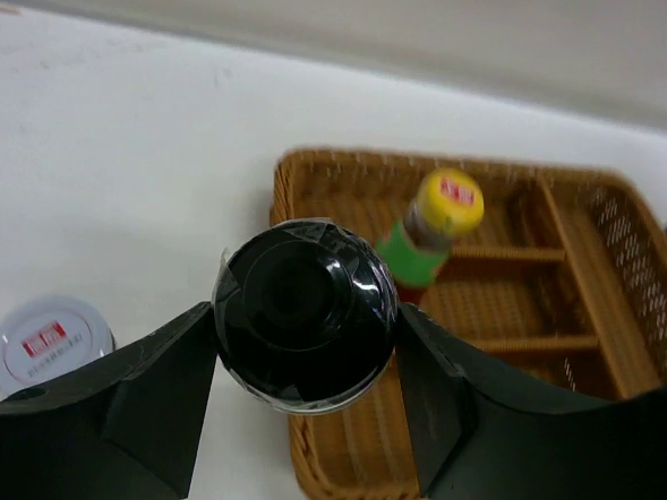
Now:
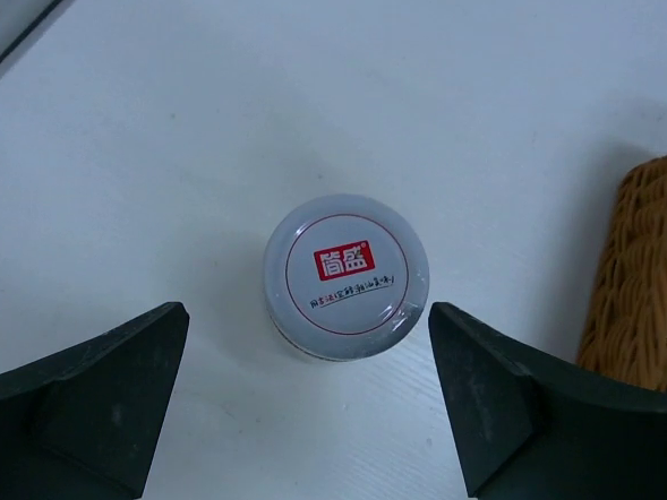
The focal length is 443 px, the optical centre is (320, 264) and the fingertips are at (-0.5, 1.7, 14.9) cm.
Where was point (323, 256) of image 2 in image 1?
[28, 342]
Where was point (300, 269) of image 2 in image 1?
[14, 354]
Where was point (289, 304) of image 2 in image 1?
[9, 378]
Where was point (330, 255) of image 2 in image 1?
[33, 339]
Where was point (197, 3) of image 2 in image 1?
out of view
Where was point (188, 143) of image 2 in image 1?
out of view
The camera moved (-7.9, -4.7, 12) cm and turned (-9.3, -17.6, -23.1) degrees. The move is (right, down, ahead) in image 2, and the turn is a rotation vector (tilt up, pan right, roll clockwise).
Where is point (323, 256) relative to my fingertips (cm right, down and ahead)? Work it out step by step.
In image 1: (28, 342)
Lens distortion: small
Corrected for the turn = (28, 342) rotated by (9.3, 17.6, 23.1) degrees = (199, 186)
Parallax in x = 199 - 323 = -124 px
Pixels from centre = 199 - 320 = -121 px
Depth = (focal length · move right - pixels from centre · move ahead) / parallax = (443 · (-7.9) - (-121) · 12) / (-124) = (-3499.7 - (-1452)) / (-124) = -2047.7 / (-124) = 16.5 cm
Right of the camera = (x - centre x) · depth / focal length = (323 - 320) · 16.5 / 443 = 0.1 cm
Down from the camera = (y - centre y) · depth / focal length = (256 - 264) · 16.5 / 443 = -0.3 cm
From the fingertips = (right, down, depth) - fingertips = (0.1, -0.3, 16.5) - (-0.5, 1.7, 14.9) = (0.6, -2.0, 1.6) cm
Between the fingers? no
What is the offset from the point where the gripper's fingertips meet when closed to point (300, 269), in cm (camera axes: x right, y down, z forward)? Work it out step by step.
In image 1: (14, 354)
Lens distortion: small
Corrected for the turn = (14, 354) rotated by (9.3, 17.6, 23.1) degrees = (186, 191)
Parallax in x = 186 - 300 = -114 px
Pixels from centre = 186 - 320 = -134 px
Depth = (focal length · move right - pixels from centre · move ahead) / parallax = (443 · (-7.9) - (-134) · 12) / (-114) = (-3499.7 - (-1608)) / (-114) = -1891.7 / (-114) = 16.6 cm
Right of the camera = (x - centre x) · depth / focal length = (300 - 320) · 16.6 / 443 = -0.7 cm
Down from the camera = (y - centre y) · depth / focal length = (269 - 264) · 16.6 / 443 = 0.2 cm
From the fingertips = (right, down, depth) - fingertips = (-0.7, 0.2, 16.6) - (-0.5, 1.7, 14.9) = (-0.2, -1.5, 1.7) cm
Between the fingers? no
